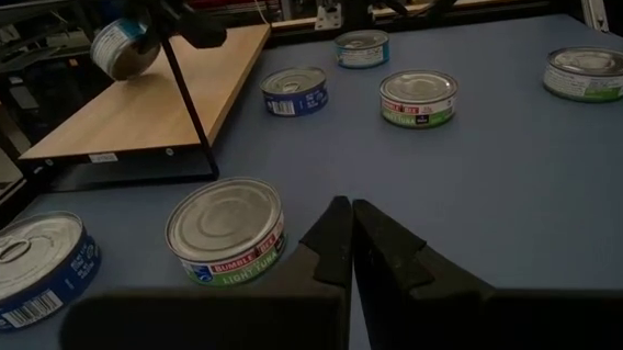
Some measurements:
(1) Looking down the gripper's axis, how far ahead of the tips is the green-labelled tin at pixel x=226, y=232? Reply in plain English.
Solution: Projected onto the approach axis, the distance from the fingertips to the green-labelled tin at pixel x=226, y=232 comes to 11.9 cm.
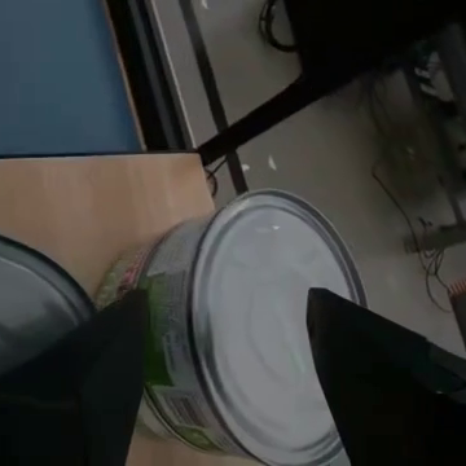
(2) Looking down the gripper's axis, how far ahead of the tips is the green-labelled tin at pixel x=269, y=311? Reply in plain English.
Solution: Projected onto the approach axis, the distance from the fingertips to the green-labelled tin at pixel x=269, y=311 comes to 1.4 cm.
